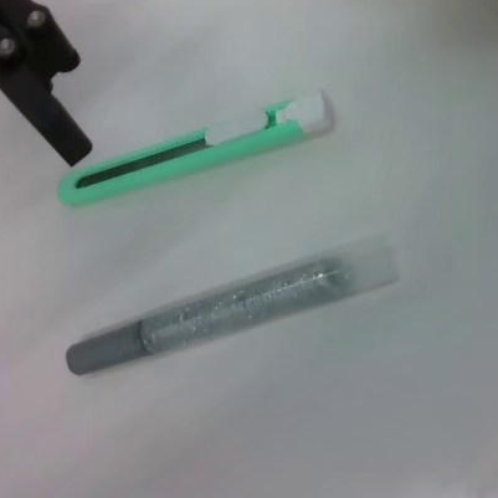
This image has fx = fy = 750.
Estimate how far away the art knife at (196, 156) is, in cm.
33.3
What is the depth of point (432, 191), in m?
0.285
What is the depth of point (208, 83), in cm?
34.1
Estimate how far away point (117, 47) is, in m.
0.368
